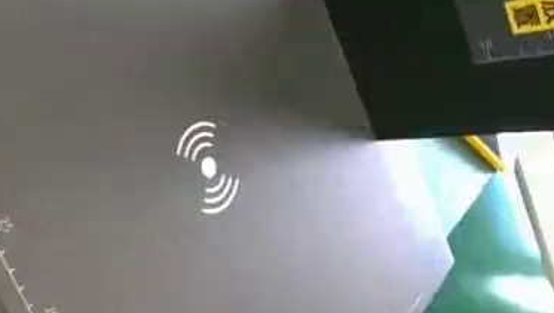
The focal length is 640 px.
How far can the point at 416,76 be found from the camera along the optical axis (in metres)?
0.435

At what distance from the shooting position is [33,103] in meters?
0.275

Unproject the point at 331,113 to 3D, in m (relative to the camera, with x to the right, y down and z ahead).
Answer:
(0.035, -0.030, 0.444)

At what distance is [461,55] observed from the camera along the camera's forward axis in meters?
0.413

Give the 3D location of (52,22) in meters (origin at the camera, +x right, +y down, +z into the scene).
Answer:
(-0.105, -0.063, 0.284)

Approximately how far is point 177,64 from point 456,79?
0.598 feet

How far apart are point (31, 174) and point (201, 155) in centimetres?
10.3

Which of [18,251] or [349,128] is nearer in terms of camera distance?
[18,251]

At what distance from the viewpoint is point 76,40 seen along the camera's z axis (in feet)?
0.962

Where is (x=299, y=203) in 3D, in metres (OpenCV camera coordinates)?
(0.012, 0.029, 0.412)

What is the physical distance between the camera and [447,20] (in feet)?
1.337

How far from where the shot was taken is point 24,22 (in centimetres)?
27.3

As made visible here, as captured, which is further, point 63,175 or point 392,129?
point 392,129

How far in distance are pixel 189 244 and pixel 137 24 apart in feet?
0.391

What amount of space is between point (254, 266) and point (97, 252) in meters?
0.107

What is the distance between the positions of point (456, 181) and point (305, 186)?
0.238m

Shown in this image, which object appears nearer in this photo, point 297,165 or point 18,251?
point 18,251

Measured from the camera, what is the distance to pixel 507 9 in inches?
15.16

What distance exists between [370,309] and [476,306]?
0.302 meters

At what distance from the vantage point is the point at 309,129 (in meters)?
0.424

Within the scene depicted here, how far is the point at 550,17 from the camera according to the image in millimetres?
375
